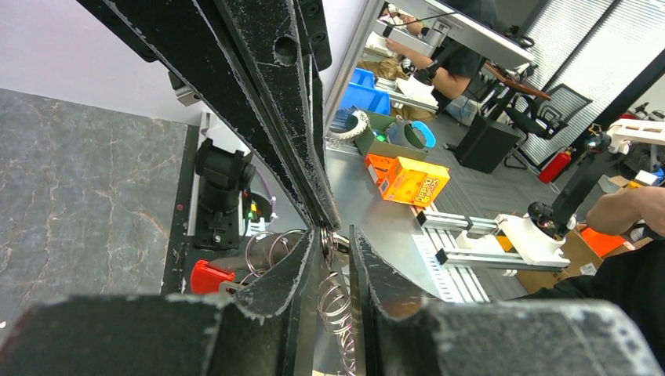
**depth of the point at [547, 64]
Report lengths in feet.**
About 12.6 feet.

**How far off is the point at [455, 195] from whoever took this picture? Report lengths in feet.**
About 8.4 feet.

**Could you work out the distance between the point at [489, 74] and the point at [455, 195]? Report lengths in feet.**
About 6.6 feet.

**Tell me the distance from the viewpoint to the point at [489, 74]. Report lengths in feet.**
About 12.5 feet.

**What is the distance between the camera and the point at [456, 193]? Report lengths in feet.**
About 8.5 feet.

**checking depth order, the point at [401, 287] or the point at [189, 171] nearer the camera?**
The point at [401, 287].

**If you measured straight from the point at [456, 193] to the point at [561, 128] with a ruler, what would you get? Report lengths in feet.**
About 5.8 feet.

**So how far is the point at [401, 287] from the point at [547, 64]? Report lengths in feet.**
About 15.4 feet.

